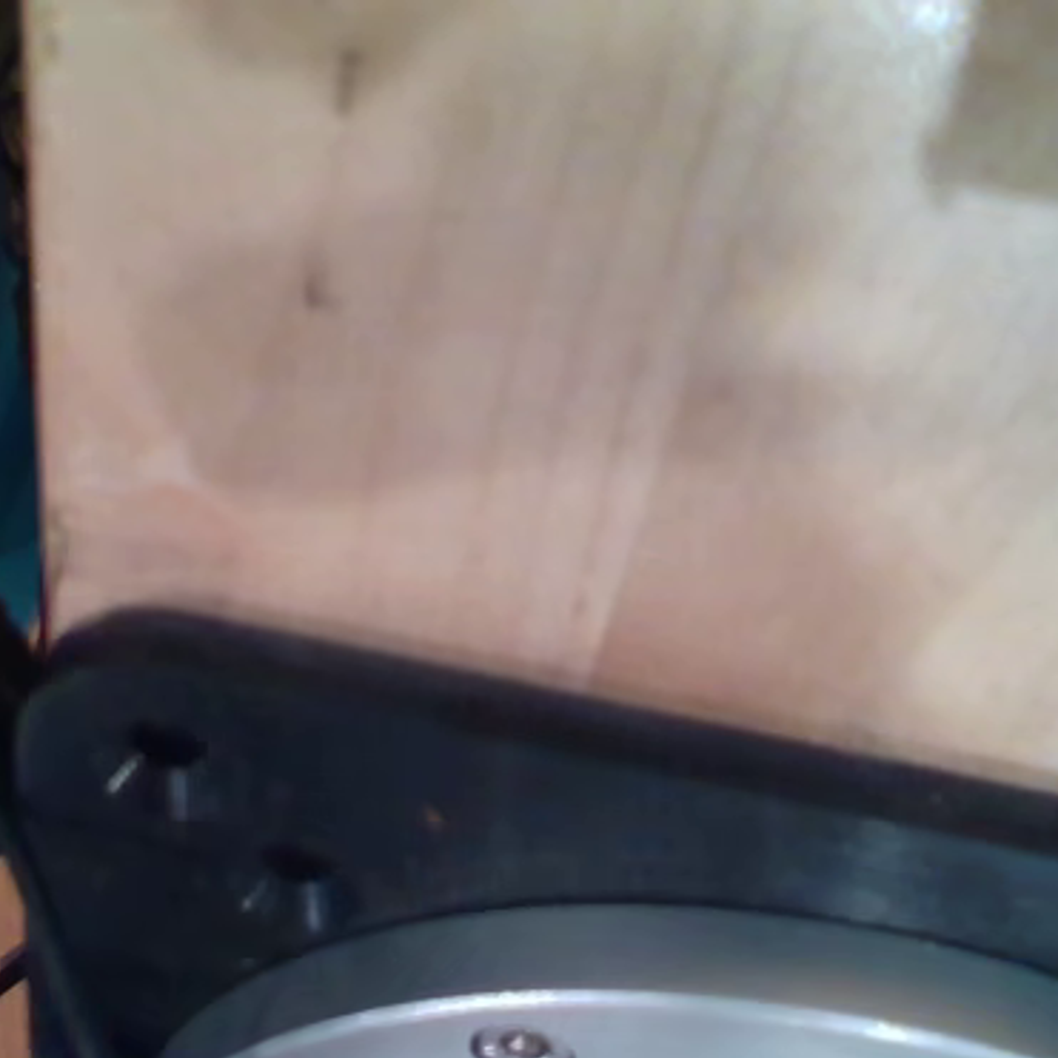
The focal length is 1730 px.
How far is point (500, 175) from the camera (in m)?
0.105
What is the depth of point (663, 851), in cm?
13.9
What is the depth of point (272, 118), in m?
0.105
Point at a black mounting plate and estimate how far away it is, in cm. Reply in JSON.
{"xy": [249, 797], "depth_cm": 14.6}
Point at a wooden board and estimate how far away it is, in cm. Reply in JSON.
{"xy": [722, 357], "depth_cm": 11.1}
